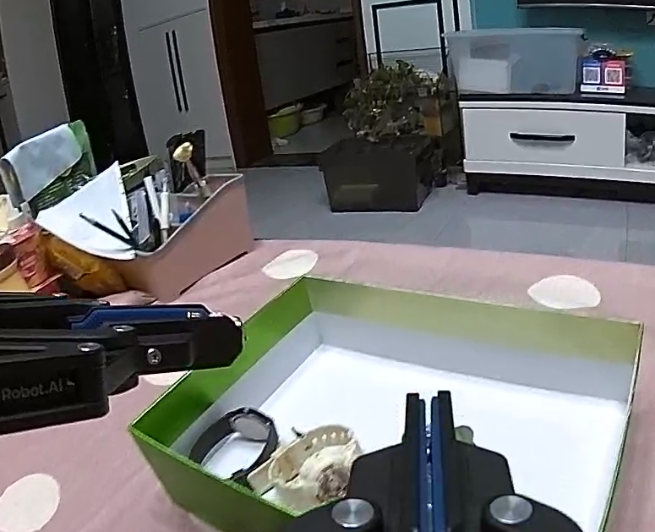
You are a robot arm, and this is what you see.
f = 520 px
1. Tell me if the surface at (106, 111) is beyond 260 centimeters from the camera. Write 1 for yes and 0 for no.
1
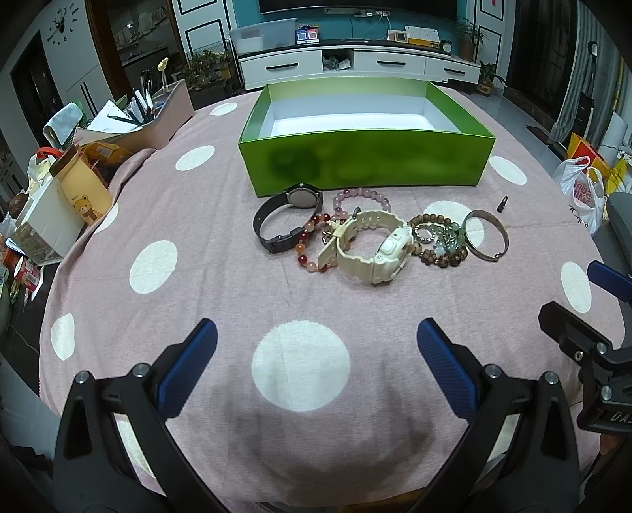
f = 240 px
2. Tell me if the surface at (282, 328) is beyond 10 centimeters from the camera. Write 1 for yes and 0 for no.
1
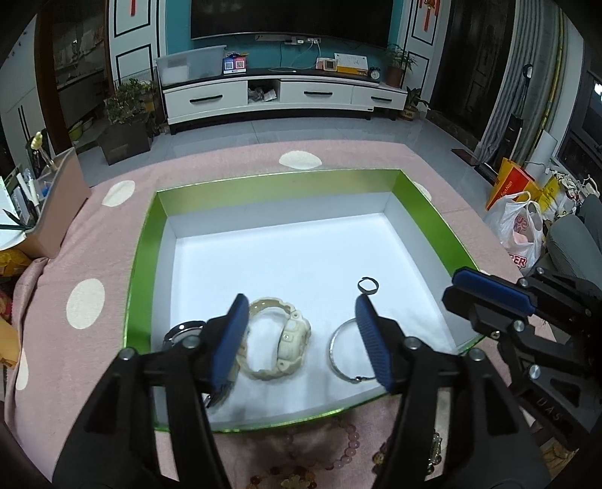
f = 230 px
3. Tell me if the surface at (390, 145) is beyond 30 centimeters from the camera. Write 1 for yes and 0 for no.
1
